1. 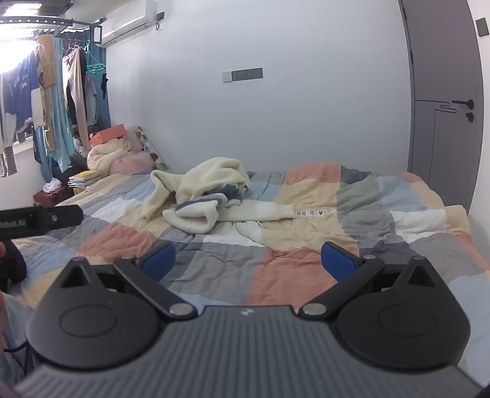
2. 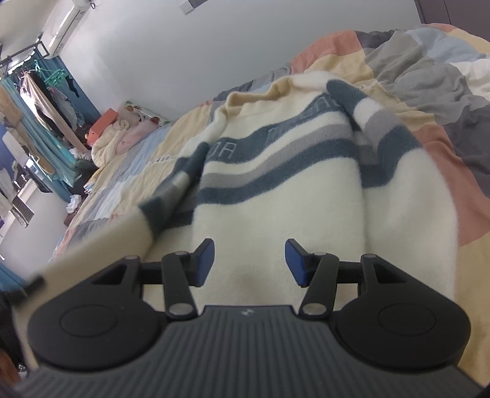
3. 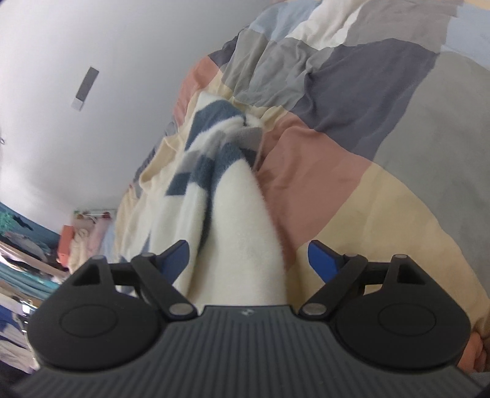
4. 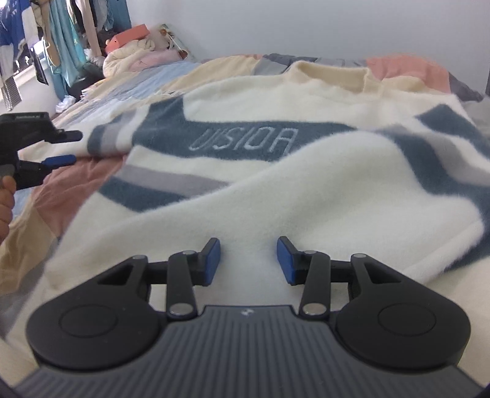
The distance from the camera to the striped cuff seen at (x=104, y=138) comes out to one foot.
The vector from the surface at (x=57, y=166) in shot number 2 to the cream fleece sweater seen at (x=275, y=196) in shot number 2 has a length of six feet.
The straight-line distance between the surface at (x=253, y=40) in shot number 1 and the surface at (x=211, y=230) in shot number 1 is five feet.
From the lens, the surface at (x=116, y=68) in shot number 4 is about four feet away.
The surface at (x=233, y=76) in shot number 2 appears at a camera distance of five feet.
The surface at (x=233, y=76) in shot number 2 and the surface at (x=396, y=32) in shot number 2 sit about four feet from each other.
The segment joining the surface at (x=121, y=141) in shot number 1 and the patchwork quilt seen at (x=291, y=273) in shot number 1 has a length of seven feet.
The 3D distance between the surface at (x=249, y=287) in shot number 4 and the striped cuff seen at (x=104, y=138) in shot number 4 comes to one foot.
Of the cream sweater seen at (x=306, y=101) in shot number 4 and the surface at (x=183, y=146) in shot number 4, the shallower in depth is the surface at (x=183, y=146) in shot number 4.
